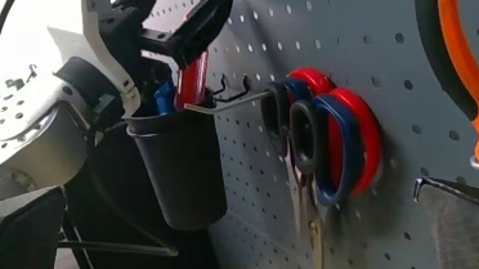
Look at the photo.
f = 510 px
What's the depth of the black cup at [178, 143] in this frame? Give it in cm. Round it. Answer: 41 cm
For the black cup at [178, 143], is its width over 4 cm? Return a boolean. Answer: true
